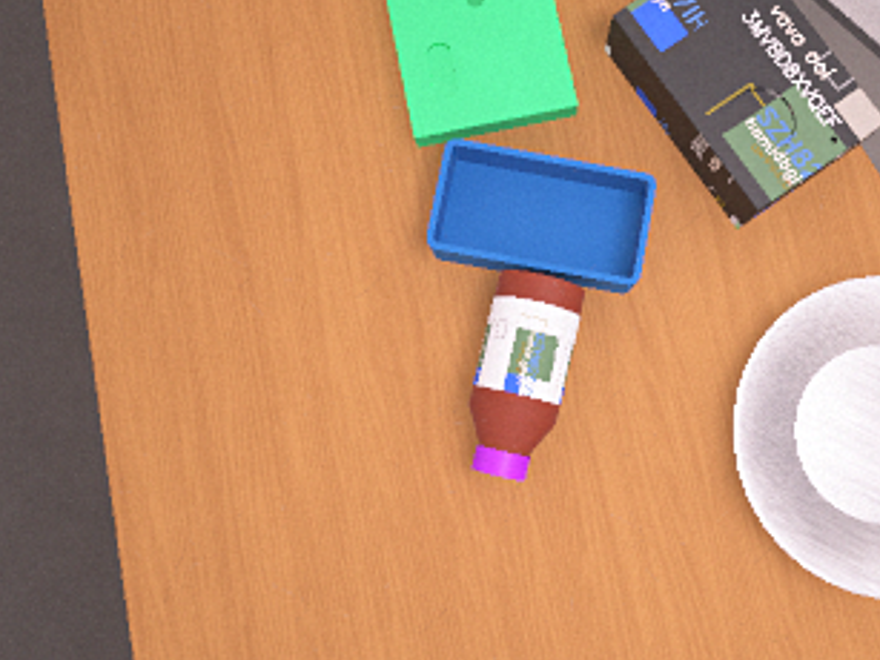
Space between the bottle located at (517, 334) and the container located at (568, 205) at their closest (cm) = 0.5
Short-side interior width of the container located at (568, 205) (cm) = 5.7
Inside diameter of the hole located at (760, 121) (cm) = 3.9
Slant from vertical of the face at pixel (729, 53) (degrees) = 90
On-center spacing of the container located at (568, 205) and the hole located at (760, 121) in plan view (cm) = 13.0
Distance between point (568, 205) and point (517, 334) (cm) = 9.9
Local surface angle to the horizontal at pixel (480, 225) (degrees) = 0
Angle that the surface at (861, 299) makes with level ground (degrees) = 17
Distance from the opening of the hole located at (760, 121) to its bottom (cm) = 0.3
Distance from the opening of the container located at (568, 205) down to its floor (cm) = 2.9
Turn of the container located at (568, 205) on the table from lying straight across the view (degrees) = 11
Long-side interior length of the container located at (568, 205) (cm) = 11.4
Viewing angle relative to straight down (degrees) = 8
